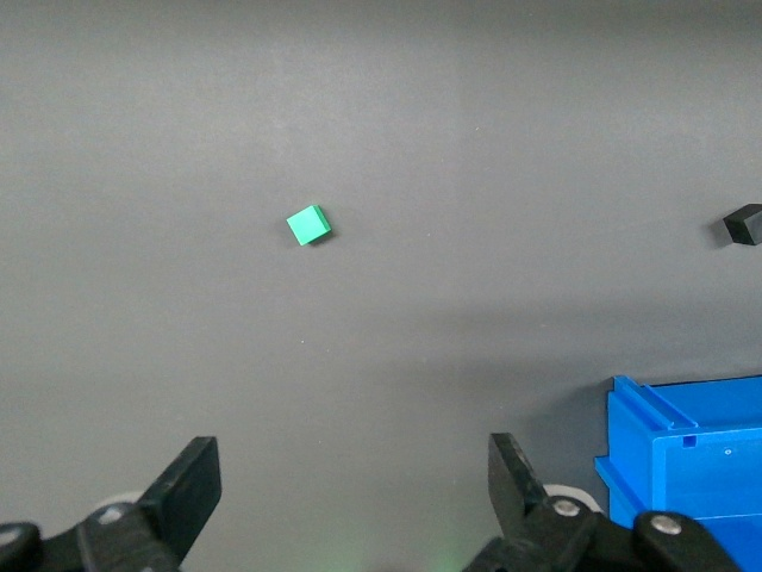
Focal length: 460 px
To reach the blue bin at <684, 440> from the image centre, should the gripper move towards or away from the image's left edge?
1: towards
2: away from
2

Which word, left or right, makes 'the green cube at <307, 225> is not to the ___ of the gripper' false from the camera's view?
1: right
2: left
2

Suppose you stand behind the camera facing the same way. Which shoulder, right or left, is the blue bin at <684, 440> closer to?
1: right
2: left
1

